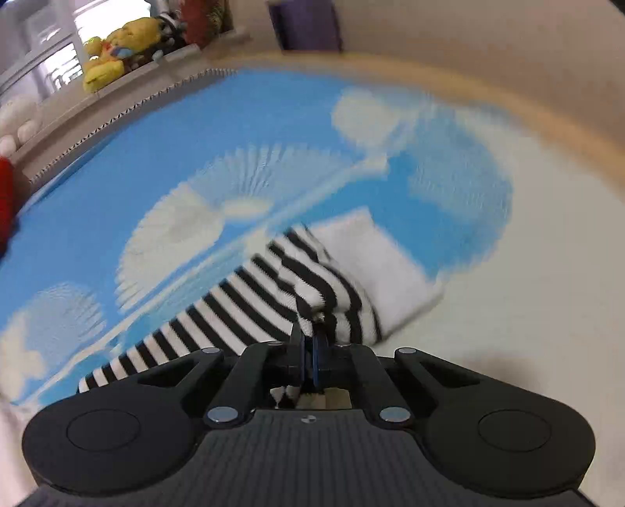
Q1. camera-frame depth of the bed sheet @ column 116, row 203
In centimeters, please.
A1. 35.0cm.

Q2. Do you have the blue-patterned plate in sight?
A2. Nope.

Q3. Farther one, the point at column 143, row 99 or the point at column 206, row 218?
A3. The point at column 143, row 99.

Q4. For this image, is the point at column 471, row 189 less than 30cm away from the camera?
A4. Yep.

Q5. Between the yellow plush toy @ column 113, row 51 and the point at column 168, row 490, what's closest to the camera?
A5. The point at column 168, row 490.

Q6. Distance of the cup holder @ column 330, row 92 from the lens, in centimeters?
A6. No cup holder in view.

